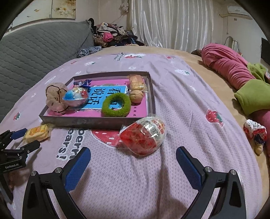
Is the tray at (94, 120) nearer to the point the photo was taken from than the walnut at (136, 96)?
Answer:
yes
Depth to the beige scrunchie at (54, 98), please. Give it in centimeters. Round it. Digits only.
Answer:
23
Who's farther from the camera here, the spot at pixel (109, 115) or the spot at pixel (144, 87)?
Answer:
spot at pixel (144, 87)
